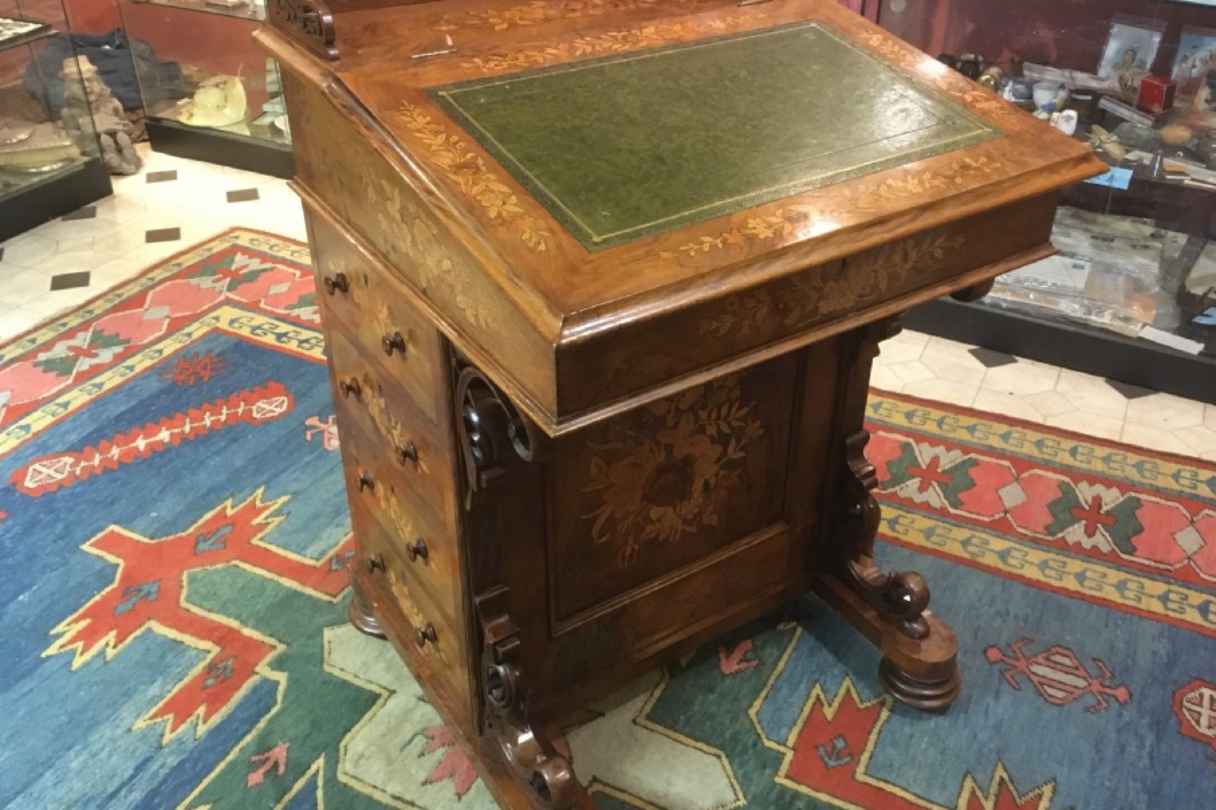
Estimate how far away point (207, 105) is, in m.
4.43
